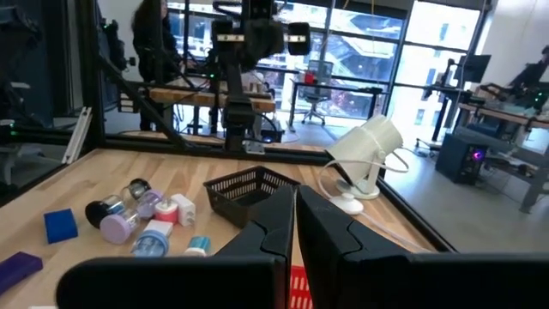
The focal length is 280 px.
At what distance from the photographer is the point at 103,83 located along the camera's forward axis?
703mm

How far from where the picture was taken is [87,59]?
26.12 inches

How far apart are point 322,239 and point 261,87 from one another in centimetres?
198.1

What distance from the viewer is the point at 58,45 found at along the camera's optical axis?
3.081m

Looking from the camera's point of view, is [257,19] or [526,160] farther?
[526,160]

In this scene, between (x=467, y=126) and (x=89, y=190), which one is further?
(x=467, y=126)

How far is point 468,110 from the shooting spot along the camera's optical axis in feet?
10.788

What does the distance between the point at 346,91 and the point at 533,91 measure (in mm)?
2204

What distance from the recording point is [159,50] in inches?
75.12

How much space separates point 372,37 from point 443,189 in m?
2.606

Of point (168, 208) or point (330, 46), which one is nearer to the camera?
point (168, 208)

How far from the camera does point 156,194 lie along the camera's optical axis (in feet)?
1.547

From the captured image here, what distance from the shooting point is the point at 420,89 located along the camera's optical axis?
4.408 meters

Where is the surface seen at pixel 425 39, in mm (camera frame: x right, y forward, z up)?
(2374, 4306, 1750)

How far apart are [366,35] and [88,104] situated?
440.3 centimetres

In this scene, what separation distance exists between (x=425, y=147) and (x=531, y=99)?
1186 millimetres

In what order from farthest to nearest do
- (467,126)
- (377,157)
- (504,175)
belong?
(467,126)
(504,175)
(377,157)

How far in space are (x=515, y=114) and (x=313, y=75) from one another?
2427 millimetres

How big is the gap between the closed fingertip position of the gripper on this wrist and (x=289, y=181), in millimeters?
463

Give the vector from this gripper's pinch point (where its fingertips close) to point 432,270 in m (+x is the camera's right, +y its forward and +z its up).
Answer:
(0.010, -0.073, 0.003)

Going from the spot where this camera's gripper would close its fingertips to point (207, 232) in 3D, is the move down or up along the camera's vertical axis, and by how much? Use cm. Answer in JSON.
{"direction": "down", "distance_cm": 11.0}

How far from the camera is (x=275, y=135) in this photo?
7.868 ft

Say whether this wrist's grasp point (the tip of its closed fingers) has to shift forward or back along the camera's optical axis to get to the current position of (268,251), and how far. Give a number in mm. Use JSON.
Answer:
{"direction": "back", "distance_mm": 50}

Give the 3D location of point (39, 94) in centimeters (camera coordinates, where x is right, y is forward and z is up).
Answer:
(-244.0, 289.4, 60.5)

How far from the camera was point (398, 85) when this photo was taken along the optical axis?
4.434 meters

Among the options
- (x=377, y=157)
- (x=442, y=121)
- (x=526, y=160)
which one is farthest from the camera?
(x=442, y=121)

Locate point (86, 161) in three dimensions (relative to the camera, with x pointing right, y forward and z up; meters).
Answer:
(-0.434, 0.646, -0.021)
